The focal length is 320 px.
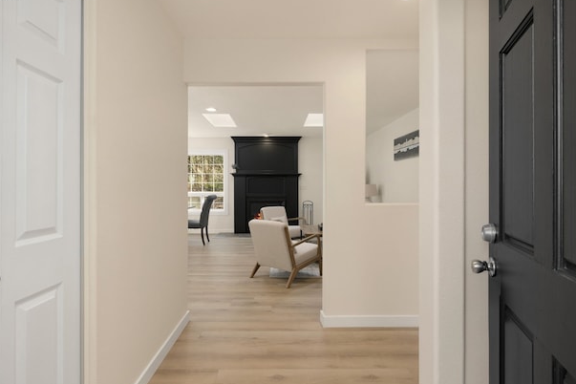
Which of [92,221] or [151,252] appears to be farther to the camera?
[151,252]

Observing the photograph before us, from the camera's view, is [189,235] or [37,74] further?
[189,235]

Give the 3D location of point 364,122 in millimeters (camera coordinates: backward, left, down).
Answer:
(-2723, -652, -592)

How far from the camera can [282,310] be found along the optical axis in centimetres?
312

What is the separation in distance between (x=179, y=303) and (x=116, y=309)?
42.2 inches

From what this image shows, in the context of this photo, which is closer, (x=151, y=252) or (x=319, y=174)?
(x=151, y=252)

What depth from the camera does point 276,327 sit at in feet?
9.02

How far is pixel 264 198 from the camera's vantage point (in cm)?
835

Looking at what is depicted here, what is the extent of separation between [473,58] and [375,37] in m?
1.77

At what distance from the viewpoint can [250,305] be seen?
10.7 ft

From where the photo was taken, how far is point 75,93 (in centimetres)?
136

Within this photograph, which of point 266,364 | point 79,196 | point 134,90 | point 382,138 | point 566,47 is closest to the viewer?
point 566,47

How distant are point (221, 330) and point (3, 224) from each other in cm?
201

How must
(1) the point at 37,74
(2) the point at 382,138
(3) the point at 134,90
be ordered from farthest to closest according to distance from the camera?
1. (2) the point at 382,138
2. (3) the point at 134,90
3. (1) the point at 37,74

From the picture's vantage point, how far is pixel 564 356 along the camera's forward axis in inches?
26.5

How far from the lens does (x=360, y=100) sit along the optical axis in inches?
107

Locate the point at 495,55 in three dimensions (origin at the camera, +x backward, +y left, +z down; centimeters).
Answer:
(-102, -66, -43)

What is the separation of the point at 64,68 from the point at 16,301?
90cm

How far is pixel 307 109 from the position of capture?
18.0 ft

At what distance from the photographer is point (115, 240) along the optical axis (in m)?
1.60

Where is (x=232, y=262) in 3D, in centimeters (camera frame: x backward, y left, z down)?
(-519, 90, 114)

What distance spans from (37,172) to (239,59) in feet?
6.44

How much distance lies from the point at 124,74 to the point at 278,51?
1.44 metres
